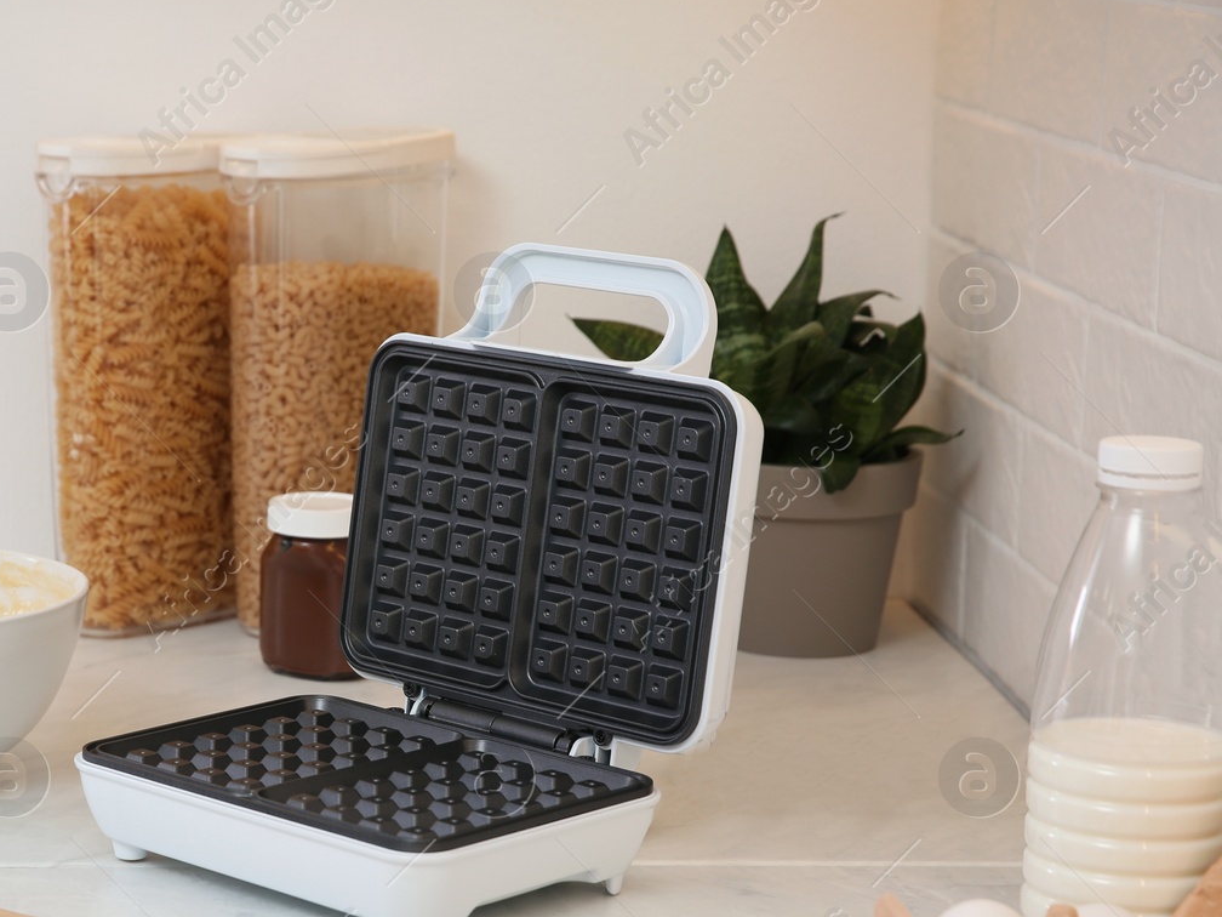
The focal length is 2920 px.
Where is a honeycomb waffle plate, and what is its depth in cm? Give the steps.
Pixel: (367, 774)
Edges: (87, 746), (646, 793)
Apparent span = √((646 − 87)² + (793 − 746)²) = 561 px
True span ≈ 24.5 cm
Depth = focal length × true span / apparent span = 2920 × 24.5 / 561 = 127.5 cm
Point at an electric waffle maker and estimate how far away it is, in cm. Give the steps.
Pixel: (490, 628)
Edges: (286, 890), (711, 302)
Apparent span = √((711 − 286)² + (890 − 302)²) = 726 px
True span ≈ 32.1 cm
Depth = focal length × true span / apparent span = 2920 × 32.1 / 726 = 129.1 cm
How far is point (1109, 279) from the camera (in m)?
1.434
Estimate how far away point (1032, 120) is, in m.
1.536
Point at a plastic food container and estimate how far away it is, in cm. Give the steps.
Pixel: (320, 302)
Edges: (247, 628), (367, 131)
Apparent span = √((367 − 247)² + (628 − 131)²) = 511 px
True span ≈ 27.7 cm
Depth = focal length × true span / apparent span = 2920 × 27.7 / 511 = 158.3 cm
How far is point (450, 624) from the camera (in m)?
1.344
